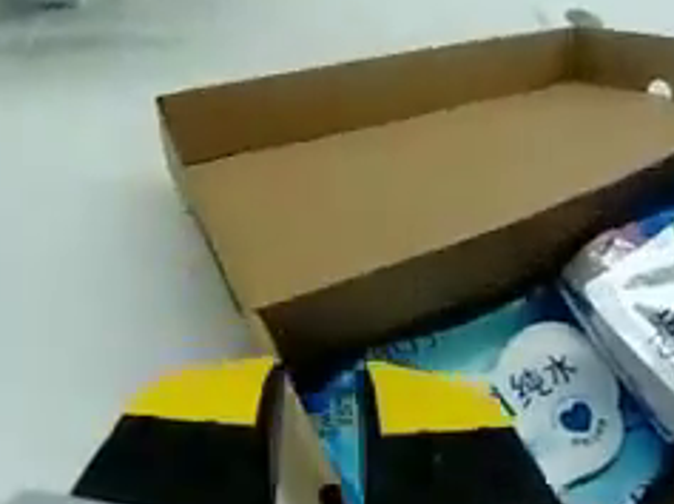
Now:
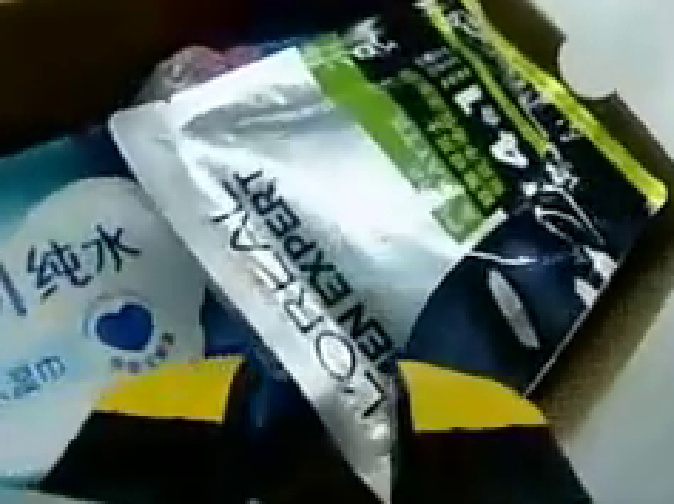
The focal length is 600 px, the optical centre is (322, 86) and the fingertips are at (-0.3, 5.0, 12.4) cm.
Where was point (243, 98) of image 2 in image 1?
[651, 263]
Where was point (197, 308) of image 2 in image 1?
[616, 401]
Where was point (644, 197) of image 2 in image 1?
out of view
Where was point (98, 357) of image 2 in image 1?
[563, 439]
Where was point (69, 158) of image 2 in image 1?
[524, 312]
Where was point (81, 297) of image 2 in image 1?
[547, 402]
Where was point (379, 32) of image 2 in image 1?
out of view
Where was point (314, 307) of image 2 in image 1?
out of view
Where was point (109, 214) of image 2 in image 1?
[555, 347]
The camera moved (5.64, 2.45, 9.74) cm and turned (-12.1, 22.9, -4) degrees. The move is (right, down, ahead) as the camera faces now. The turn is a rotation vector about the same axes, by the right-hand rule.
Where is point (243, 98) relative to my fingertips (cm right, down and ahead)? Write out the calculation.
Match in image 1: (651, 263)
Lens distortion: too large to triangulate
Depth by eye ≈ 15.8 cm
Right of the camera = (x - centre x) × depth / focal length = (243 - 322) × 15.8 / 600 = -2.1 cm
Down from the camera = (y - centre y) × depth / focal length = (98 - 86) × 15.8 / 600 = 0.3 cm
Offset = (right, down, depth) - fingertips = (-2.1, 0.3, 15.8) - (-0.3, 5.0, 12.4) = (-1.8, -4.7, 3.4) cm
Between the fingers? no
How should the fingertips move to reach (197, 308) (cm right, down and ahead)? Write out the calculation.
Match in image 1: (616, 401)
Lens distortion: too large to triangulate
Depth by eye ≈ 15.6 cm
Right of the camera ≈ -3.5 cm
Down from the camera ≈ 6.2 cm
Offset = (right, down, depth) - fingertips = (-3.5, 6.2, 15.6) - (-0.3, 5.0, 12.4) = (-3.2, 1.2, 3.2) cm
Between the fingers? no
